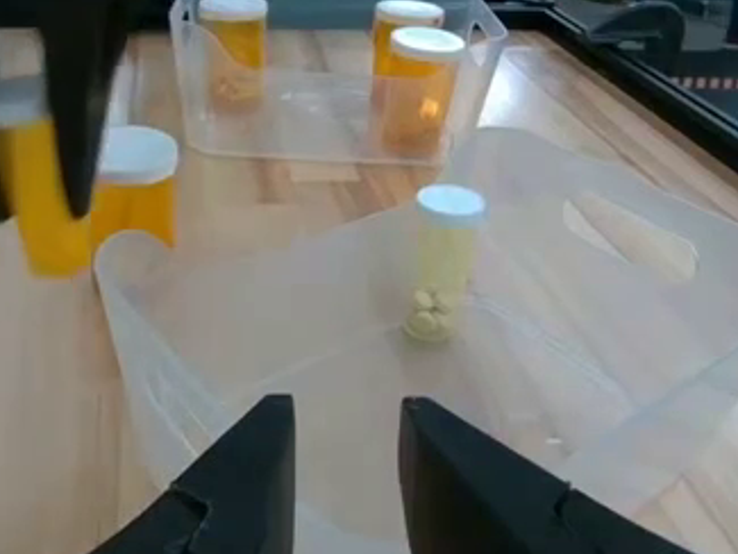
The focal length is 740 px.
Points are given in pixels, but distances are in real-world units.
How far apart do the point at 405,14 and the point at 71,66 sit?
339 millimetres

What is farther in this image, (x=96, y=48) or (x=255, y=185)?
(x=255, y=185)

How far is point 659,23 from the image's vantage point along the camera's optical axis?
69.7 cm

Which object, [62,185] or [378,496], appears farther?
[378,496]

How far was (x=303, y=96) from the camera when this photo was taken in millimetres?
451

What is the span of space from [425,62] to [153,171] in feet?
0.70

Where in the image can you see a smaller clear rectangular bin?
(337, 55)

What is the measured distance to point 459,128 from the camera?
481mm

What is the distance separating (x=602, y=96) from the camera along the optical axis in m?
0.64

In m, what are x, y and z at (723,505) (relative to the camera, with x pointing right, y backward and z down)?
(0.125, -0.274, 0.081)

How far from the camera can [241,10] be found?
48.7 centimetres

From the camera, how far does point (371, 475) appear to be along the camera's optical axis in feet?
0.86

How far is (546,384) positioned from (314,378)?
97 millimetres

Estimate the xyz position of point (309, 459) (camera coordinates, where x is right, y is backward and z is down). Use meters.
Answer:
(-0.022, -0.264, 0.066)

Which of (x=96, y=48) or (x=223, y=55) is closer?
(x=96, y=48)

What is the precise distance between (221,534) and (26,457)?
0.706ft

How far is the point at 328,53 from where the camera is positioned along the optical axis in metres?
0.66

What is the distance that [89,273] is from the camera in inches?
13.43
